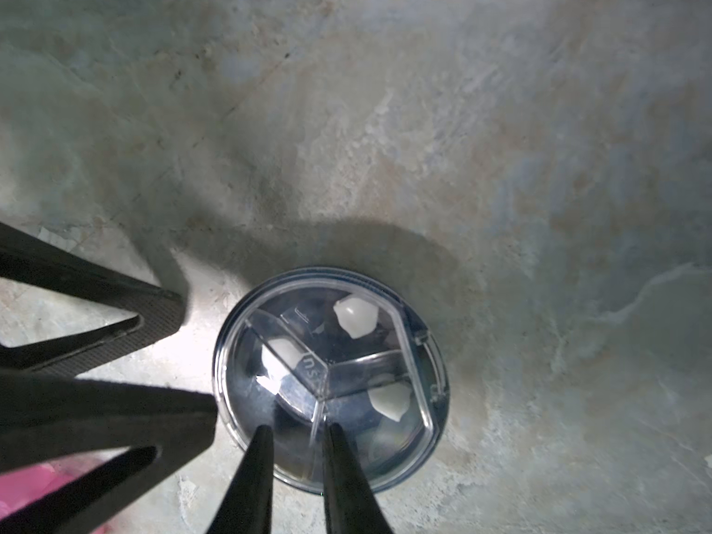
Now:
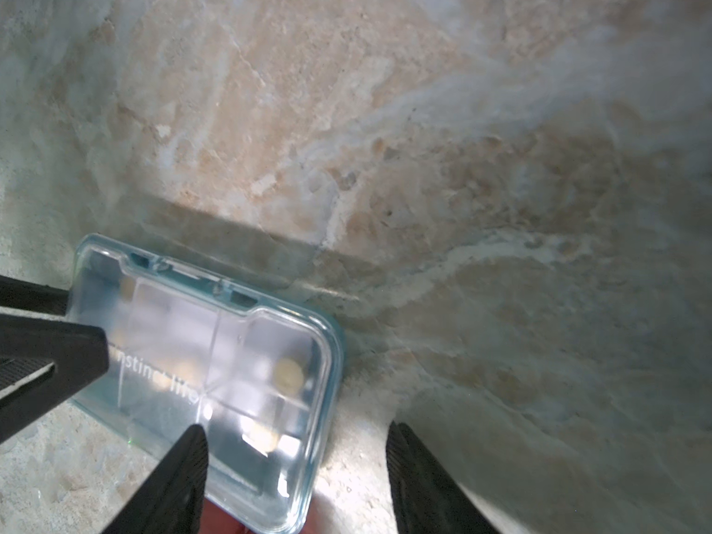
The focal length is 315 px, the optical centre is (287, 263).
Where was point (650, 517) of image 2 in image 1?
[145, 116]
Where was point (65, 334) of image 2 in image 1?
moved
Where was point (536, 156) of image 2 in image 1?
out of view
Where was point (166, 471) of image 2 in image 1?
on the gripper
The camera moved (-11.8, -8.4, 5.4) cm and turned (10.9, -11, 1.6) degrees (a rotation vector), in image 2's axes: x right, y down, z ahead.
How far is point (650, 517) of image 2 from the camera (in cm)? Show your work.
Match in image 1: (145, 116)
Lens distortion: small, but non-square pixels can throw off triangulation
Depth by eye ≈ 7.6 cm
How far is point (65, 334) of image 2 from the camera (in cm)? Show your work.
Match in image 1: it moved, so can't triangulate
Depth by eye ≈ 10.7 cm
